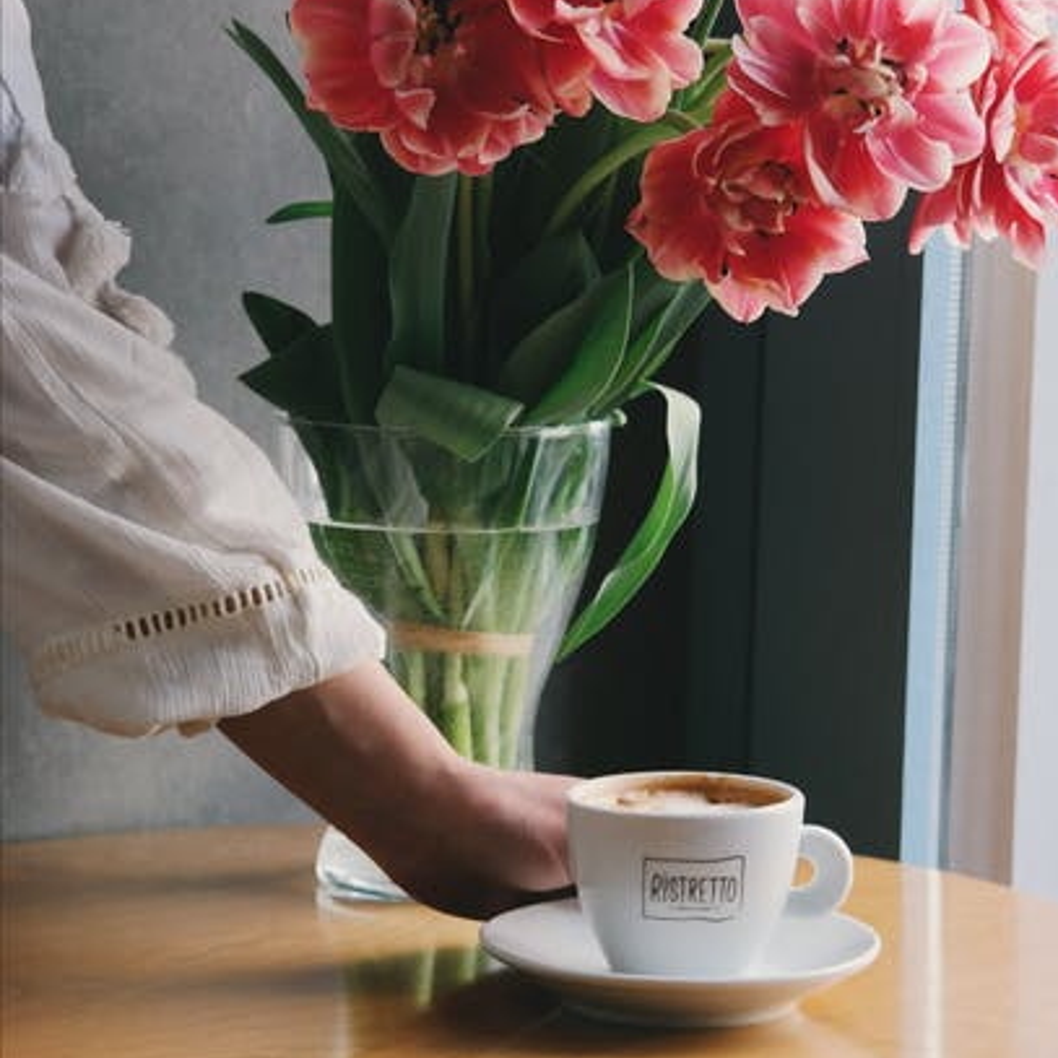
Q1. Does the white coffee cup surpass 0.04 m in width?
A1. yes

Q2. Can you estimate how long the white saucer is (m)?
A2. approx. 0.14 m

